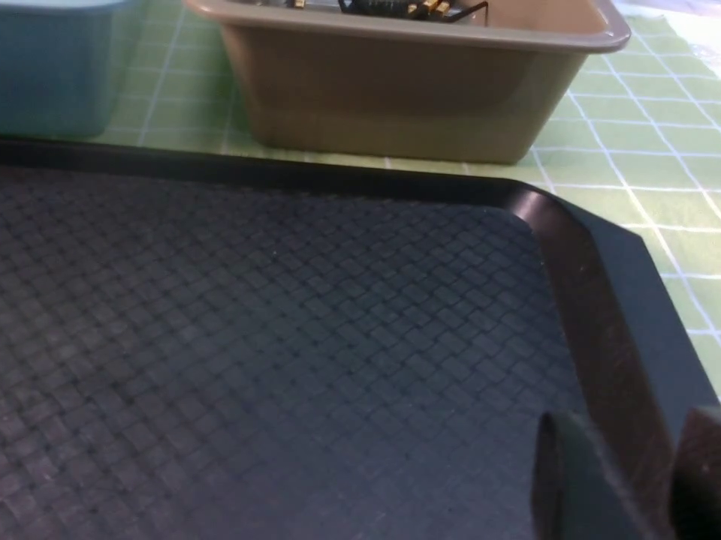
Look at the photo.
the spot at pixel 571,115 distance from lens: 44 centimeters
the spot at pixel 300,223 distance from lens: 33 centimeters
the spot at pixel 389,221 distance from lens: 34 centimeters
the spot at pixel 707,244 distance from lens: 35 centimeters
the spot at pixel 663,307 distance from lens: 27 centimeters
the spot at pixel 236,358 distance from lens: 27 centimeters
